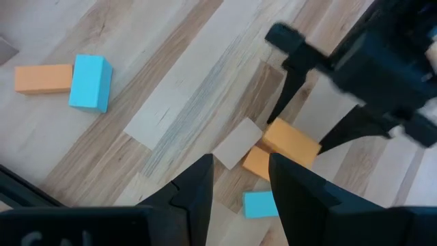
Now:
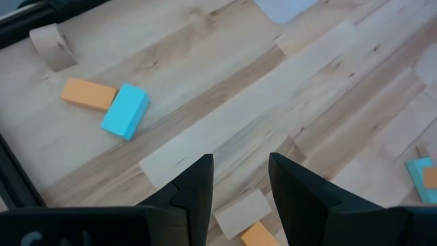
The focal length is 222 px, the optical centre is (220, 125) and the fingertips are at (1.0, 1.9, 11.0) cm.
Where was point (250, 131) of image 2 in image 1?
[222, 67]
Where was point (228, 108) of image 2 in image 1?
[193, 50]
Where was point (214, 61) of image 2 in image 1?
[163, 6]
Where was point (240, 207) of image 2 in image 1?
[233, 138]
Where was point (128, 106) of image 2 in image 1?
[90, 77]
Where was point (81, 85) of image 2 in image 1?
[32, 71]
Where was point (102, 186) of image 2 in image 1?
[97, 162]
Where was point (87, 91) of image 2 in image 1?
[42, 75]
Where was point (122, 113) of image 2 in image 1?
[87, 85]
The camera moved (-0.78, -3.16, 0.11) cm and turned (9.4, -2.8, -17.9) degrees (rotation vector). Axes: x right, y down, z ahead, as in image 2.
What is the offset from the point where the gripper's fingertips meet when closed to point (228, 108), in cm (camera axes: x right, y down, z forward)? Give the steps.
In image 1: (193, 50)
Lens distortion: small
Without the rotation = (193, 50) rotated by (-9.4, 2.8, 17.9) degrees = (222, 86)
Shift in y = 86 - 108 = -22 px
Pixels from centre = 86 - 125 = -39 px
Depth = (focal length * move down - pixels from centre * move ahead) / shift = (222 * (-3.16) - (-39) * 0.11) / (-22) = (-701.52 - (-4.29)) / (-22) = -697.23 / (-22) = 31.7 cm
Right of the camera = (x - centre x) * depth / focal length = (228 - 220) * 31.7 / 222 = 1.1 cm
Down from the camera = (y - centre y) * depth / focal length = (108 - 125) * 31.7 / 222 = -2.4 cm
From the fingertips = (right, down, depth) - fingertips = (1.1, -2.4, 31.7) - (1.0, 1.9, 11.0) = (0.1, -4.3, 20.7) cm
Between the fingers? no
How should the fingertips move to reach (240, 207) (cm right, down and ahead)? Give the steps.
In image 1: (233, 138)
Lens distortion: small
Without the rotation = (233, 138) rotated by (-9.4, 2.8, 17.9) degrees = (234, 180)
Shift in y = 180 - 207 = -27 px
Pixels from centre = 180 - 125 = 55 px
Depth = (focal length * move down - pixels from centre * move ahead) / shift = (222 * (-3.16) - 55 * 0.11) / (-27) = (-701.52 - 6.05) / (-27) = -707.57 / (-27) = 26.2 cm
Right of the camera = (x - centre x) * depth / focal length = (240 - 220) * 26.2 / 222 = 2.4 cm
Down from the camera = (y - centre y) * depth / focal length = (207 - 125) * 26.2 / 222 = 9.7 cm
From the fingertips = (right, down, depth) - fingertips = (2.4, 9.7, 26.2) - (1.0, 1.9, 11.0) = (1.4, 7.8, 15.2) cm
Between the fingers? no
